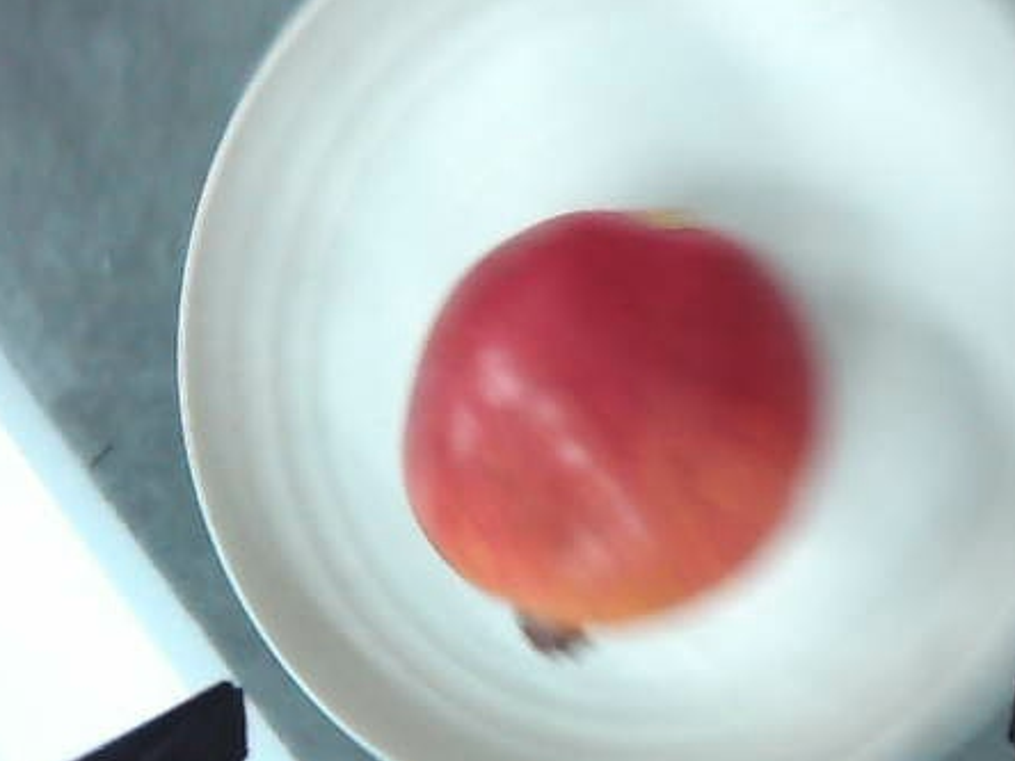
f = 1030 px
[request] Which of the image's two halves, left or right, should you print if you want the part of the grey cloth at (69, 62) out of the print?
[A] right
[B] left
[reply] [A] right
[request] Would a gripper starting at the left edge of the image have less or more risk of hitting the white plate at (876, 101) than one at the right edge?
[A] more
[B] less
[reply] [B] less
